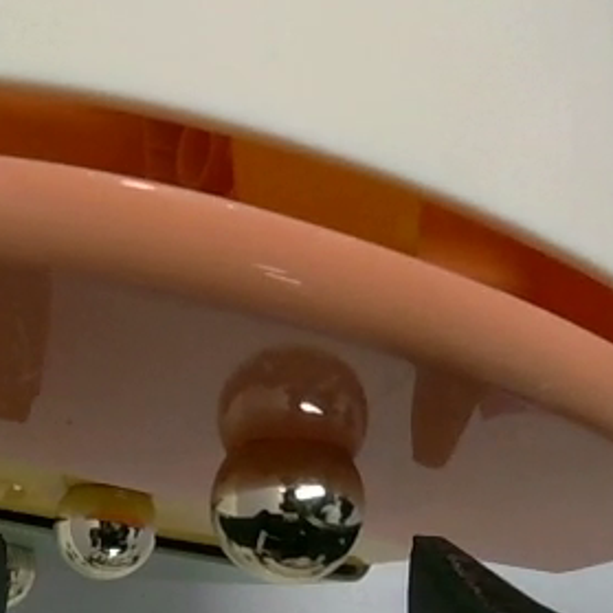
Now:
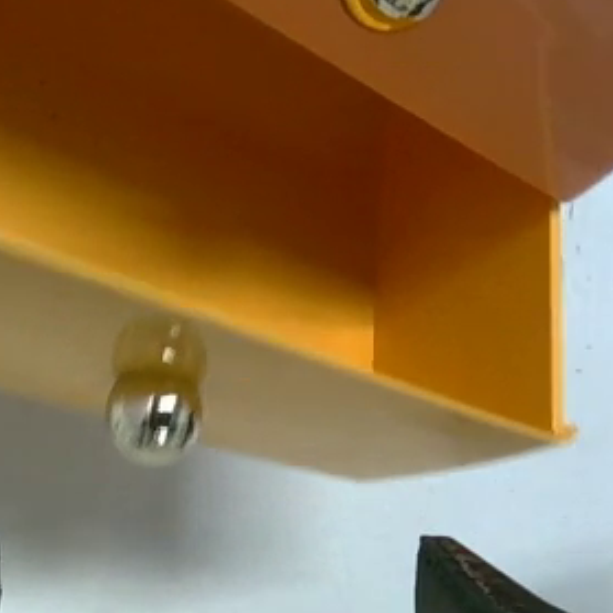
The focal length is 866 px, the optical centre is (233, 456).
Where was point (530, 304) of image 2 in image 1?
hidden
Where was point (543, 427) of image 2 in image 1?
out of view
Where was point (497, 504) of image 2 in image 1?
out of view
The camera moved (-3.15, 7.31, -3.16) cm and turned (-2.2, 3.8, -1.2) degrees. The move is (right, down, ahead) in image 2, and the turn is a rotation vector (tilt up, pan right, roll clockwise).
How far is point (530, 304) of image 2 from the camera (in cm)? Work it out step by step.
Same point in image 1: hidden, so can't triangulate
Estimated depth ≈ 25.2 cm
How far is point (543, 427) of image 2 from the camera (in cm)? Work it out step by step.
Same point in image 1: out of view, so can't triangulate
Estimated depth ≈ 23.8 cm
